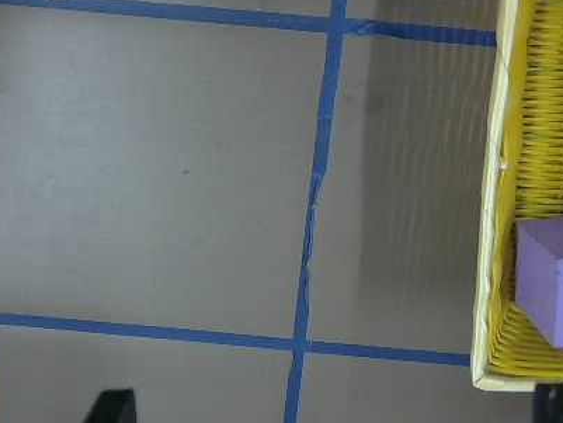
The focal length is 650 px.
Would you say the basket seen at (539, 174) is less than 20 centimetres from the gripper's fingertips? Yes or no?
no
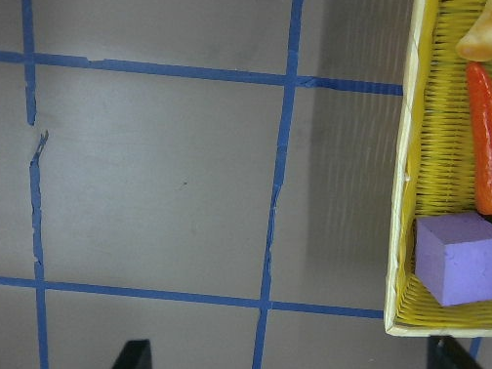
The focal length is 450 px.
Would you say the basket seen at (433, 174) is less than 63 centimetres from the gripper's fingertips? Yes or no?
yes
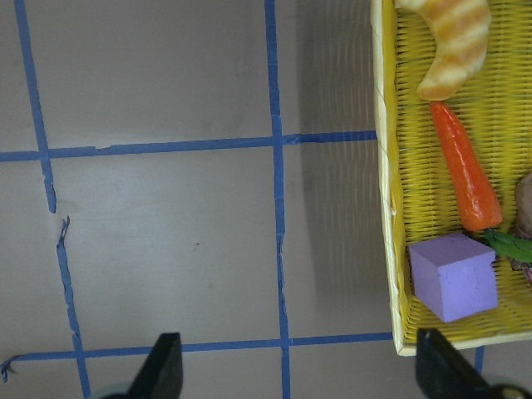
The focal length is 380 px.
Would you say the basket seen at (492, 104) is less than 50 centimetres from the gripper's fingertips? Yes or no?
yes
